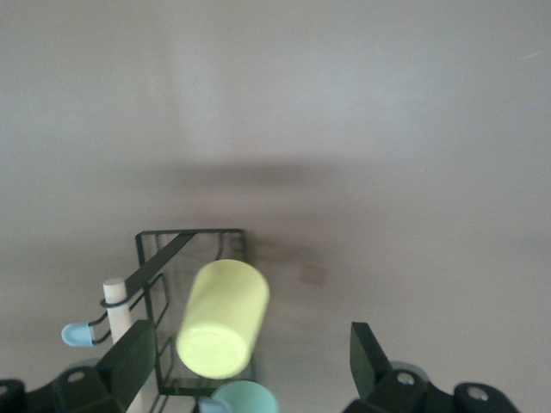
From the image, the width of the small yellow tapered plastic cup at (230, 292) is estimated at 6.3 centimeters.
The true length of the small yellow tapered plastic cup at (230, 292), not its pixel size, is 10.1 centimeters.
